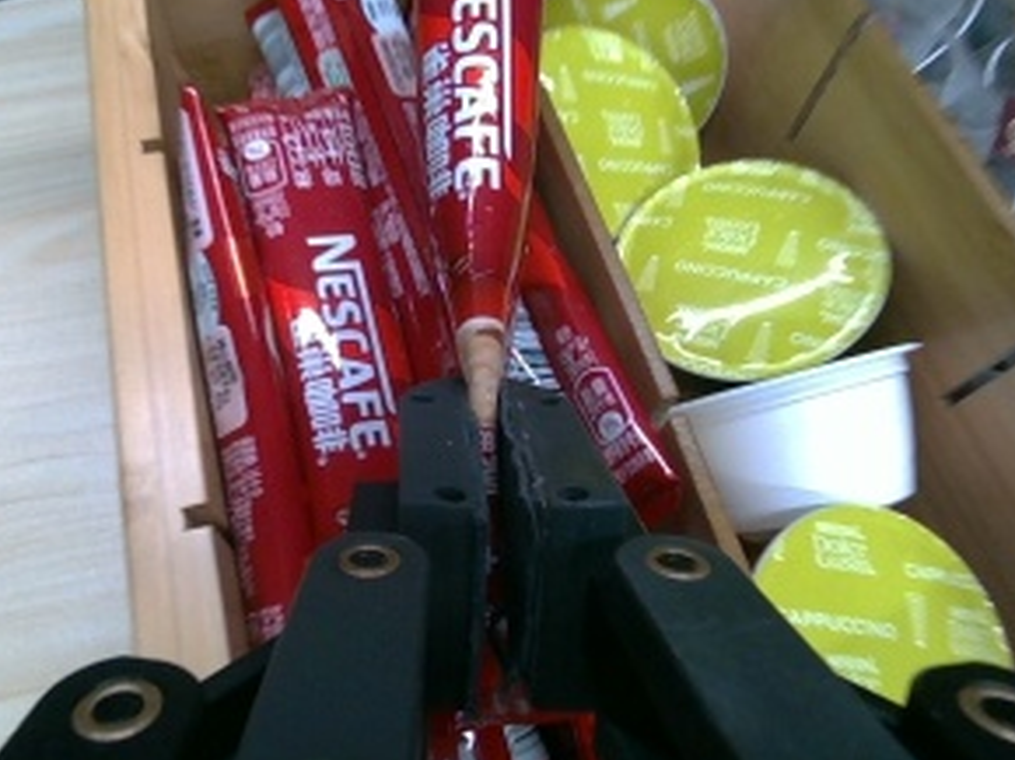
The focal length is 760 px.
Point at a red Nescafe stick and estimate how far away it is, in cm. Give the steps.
Position in the image: (236, 327)
Opposite edges: (203, 368), (275, 357)
Span in the image = sqrt((275 - 203)^2 + (368 - 357)^2) = 73 px
Actual span: about 1.2 cm
Distance from the camera = focal length * actual span / span in the image = 760 * 1.2 / 73 = 12.5 cm
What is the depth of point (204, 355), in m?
0.123
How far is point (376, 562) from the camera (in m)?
0.072
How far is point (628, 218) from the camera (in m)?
0.172
